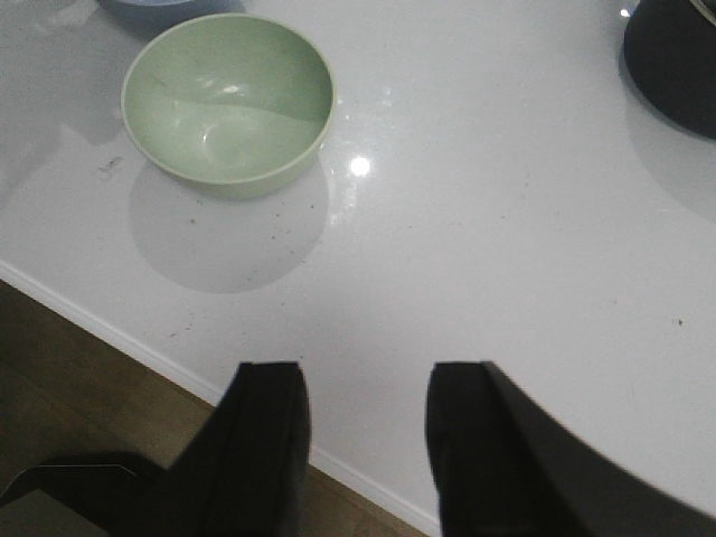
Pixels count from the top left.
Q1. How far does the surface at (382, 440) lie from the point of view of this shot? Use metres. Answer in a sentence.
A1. The range from the camera to the surface at (382, 440) is 0.326 metres.

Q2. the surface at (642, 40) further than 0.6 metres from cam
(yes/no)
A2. no

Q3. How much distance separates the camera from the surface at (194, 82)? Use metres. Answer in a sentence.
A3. Looking through the camera, the surface at (194, 82) is about 0.391 metres away.

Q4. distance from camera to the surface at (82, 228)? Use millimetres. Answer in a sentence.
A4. The surface at (82, 228) lies at roughly 369 millimetres from the camera.

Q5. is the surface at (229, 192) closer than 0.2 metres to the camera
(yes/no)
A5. no

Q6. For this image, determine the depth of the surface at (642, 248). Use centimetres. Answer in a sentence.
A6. Seen from the camera, the surface at (642, 248) lies at a depth of 38.8 centimetres.

